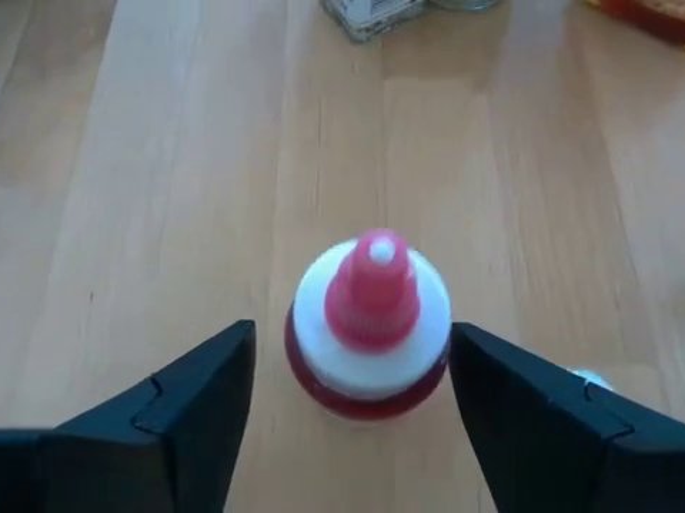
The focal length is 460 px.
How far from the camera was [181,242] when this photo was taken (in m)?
0.187

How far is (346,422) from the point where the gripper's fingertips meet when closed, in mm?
64

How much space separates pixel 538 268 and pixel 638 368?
0.157 ft

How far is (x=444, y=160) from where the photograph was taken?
0.666 feet

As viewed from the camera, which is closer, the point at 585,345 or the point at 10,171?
the point at 585,345

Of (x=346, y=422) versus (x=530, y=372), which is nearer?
(x=530, y=372)

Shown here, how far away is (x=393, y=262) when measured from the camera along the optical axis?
5.8 centimetres

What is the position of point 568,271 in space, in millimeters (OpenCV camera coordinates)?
(87, 6, 184)

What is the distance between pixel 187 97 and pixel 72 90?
0.060 meters

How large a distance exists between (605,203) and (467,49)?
96 millimetres

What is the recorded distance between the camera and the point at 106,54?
226mm

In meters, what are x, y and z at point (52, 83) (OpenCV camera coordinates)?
(-0.145, -0.087, 0.219)

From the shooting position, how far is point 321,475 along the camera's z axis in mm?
155

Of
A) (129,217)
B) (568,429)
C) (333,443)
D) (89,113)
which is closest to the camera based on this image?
(568,429)

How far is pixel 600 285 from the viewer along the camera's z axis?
0.182 m

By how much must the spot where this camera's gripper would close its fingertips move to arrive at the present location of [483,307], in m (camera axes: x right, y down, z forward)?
(0.051, -0.001, 0.069)

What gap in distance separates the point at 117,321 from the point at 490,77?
196mm

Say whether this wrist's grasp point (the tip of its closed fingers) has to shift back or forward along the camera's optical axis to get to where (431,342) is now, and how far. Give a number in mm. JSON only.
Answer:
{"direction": "back", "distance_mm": 30}

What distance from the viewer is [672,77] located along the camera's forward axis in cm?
22.0

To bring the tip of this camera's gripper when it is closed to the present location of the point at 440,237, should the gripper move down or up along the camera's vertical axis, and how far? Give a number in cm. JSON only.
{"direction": "up", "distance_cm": 2.8}

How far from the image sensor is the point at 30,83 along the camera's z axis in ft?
0.720

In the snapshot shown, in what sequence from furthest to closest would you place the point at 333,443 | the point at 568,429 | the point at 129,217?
the point at 129,217
the point at 333,443
the point at 568,429

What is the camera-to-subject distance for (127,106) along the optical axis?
0.214 m

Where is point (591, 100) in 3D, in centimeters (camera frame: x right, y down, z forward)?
(11.1, -7.0, 21.5)

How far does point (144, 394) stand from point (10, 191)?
0.183m

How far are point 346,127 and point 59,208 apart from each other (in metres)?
0.132
